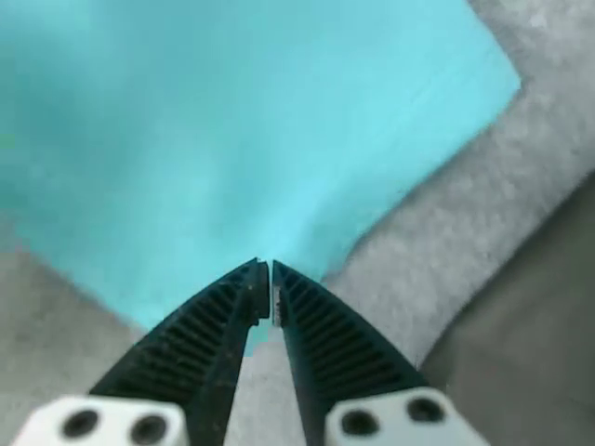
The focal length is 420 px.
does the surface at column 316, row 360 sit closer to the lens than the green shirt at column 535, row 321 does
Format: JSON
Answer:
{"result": true}
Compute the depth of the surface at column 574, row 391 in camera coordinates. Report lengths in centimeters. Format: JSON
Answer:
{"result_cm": 17.2}
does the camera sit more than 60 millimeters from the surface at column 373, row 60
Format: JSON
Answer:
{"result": true}
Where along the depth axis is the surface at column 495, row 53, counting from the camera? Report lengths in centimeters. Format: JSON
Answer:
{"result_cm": 13.7}
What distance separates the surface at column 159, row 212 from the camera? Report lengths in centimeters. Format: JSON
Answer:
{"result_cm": 16.7}
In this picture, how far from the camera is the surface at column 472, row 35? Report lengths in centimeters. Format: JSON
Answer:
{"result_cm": 13.4}
